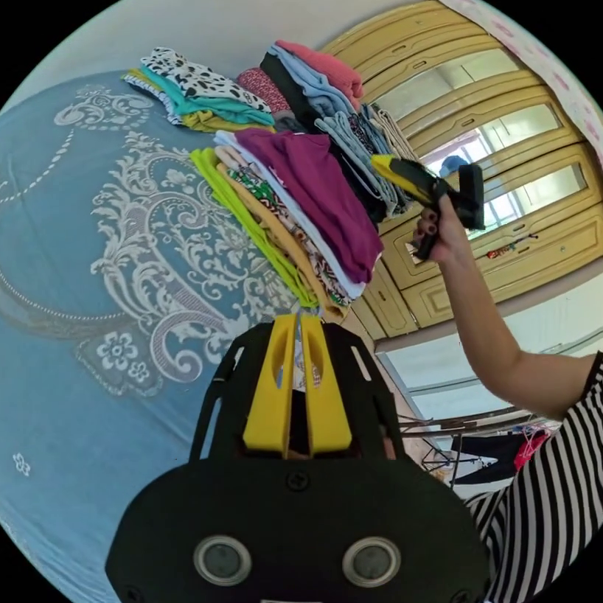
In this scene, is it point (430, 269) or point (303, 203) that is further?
point (430, 269)

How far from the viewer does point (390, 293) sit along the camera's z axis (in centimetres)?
148.6

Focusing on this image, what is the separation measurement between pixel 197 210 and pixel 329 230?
0.219m

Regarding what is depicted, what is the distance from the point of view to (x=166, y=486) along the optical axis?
0.035 metres

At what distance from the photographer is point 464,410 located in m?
1.665

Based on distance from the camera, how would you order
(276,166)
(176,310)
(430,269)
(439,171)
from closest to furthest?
(176,310) → (276,166) → (439,171) → (430,269)

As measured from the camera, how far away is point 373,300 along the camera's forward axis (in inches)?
63.48

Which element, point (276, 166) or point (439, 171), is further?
point (439, 171)

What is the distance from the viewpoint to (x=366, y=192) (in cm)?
65.6

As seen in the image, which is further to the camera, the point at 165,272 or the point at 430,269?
the point at 430,269

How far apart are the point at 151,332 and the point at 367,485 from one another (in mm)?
246

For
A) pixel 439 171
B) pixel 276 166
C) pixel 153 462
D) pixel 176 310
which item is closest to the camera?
pixel 153 462

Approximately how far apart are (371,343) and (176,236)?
6.073 ft

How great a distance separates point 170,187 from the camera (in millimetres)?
278

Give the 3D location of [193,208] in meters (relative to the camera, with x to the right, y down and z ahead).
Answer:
(-0.176, -0.156, 0.297)

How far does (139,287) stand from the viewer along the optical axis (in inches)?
8.00

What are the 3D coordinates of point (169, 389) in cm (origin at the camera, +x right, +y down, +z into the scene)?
(-14.5, 9.3, 18.4)

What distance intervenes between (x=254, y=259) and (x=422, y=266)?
50.05 inches

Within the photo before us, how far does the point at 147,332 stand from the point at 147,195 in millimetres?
218

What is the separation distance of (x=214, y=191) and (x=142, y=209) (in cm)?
14.2

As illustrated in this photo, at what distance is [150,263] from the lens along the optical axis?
0.731 feet

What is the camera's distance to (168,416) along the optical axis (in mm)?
171

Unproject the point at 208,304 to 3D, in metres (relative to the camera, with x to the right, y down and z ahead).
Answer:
(-0.123, 0.003, 0.259)
